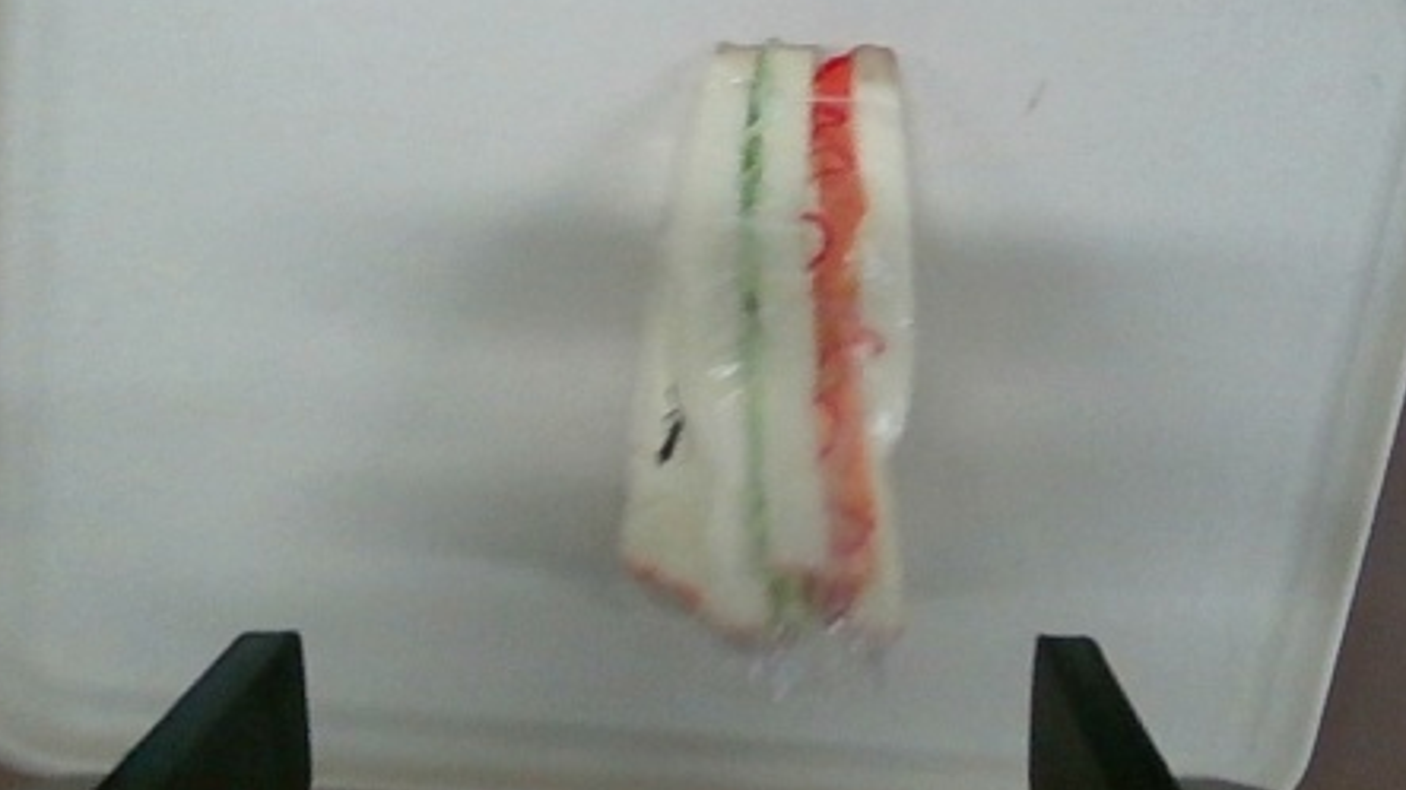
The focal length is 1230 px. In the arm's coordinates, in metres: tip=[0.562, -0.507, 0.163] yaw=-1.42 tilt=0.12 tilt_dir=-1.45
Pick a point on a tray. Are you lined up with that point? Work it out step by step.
Tray: at (220, 115)
Going straight down, the gripper lands at: (650, 379)
Error right in the image ~ -0.103 m
Error up in the image ~ 0.064 m
Image right, in the arm's axes = (cos(yaw), sin(yaw)) = (cos(-1.42), sin(-1.42)) = (0.150, -0.989)
Image up, in the arm's axes = (-sin(yaw), cos(yaw)) = (0.989, 0.150)
Move = error right * image right + error up * image up = -0.103 * (0.150, -0.989) + 0.064 * (0.989, 0.150) = (0.048, 0.111) m
New position = tip + move = (0.562, -0.507) + (0.048, 0.111) = (0.610, -0.396) m
Distance to move = sqrt(0.048**2 + 0.111**2) = 0.121 m
Lined up (within 0.02 m)? 0.121 >= 0.02, so no
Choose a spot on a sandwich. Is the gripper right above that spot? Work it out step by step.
Sandwich: at (782, 385)
Going straight down, the gripper lands at: (650, 379)
Error right in the image ~ 0.030 m
Error up in the image ~ 0.003 m
Image right, in the arm's axes = (cos(yaw), sin(yaw)) = (cos(-1.42), sin(-1.42)) = (0.150, -0.989)
Image up, in the arm's axes = (-sin(yaw), cos(yaw)) = (0.989, 0.150)
Move = error right * image right + error up * image up = 0.030 * (0.150, -0.989) + 0.003 * (0.989, 0.150) = (0.007, -0.029) m
New position = tip + move = (0.562, -0.507) + (0.007, -0.029) = (0.569, -0.536) m
Distance to move = sqrt(0.007**2 + (-0.029)**2) = 0.030 m
Lined up (within 0.02 m)? 0.030 >= 0.02, so no
